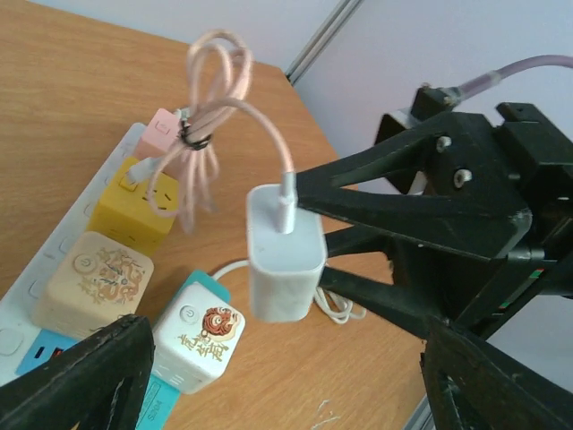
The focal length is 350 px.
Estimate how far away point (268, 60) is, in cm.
79.5
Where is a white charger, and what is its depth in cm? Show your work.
Location: (287, 262)
Edges: (248, 254), (325, 251)
Size in pixels = √((325 − 248)² + (254 − 251)²) = 77 px
Real size ≈ 2.8 cm
Depth = focal length × real size / size in pixels = 350 × 2.8 / 77 = 12.7 cm
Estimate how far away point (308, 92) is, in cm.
85.6
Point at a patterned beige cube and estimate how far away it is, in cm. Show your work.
Location: (98, 284)
Edges: (71, 336), (118, 243)
Size in pixels = √((118 − 71)² + (336 − 243)²) = 104 px
Real size ≈ 7.2 cm
Depth = focal length × real size / size in pixels = 350 × 7.2 / 104 = 24.2 cm
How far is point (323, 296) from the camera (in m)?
0.469
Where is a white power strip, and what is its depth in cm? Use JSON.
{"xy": [19, 333], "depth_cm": 23.9}
